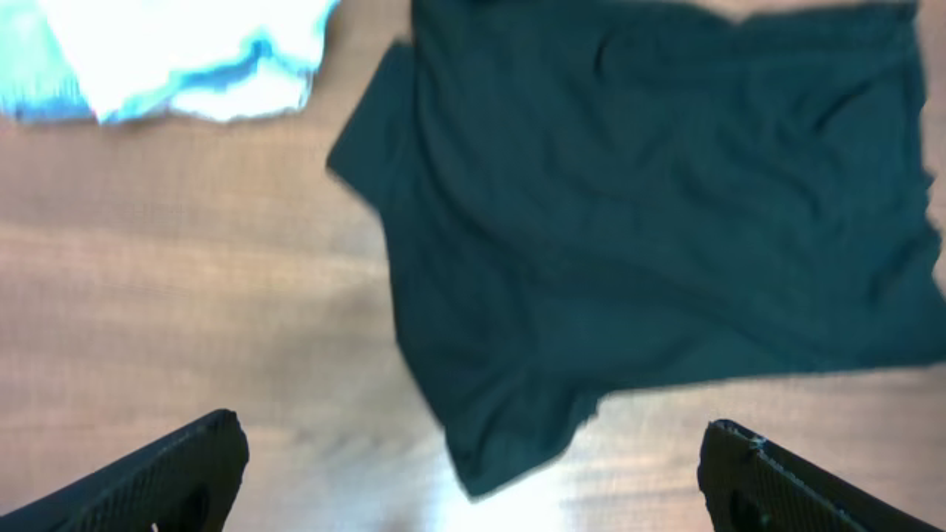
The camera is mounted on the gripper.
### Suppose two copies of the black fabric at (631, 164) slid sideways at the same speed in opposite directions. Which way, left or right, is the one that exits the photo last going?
left

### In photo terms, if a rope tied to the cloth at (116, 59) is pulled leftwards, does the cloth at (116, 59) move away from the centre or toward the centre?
away from the centre

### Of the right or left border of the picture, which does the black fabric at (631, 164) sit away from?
left

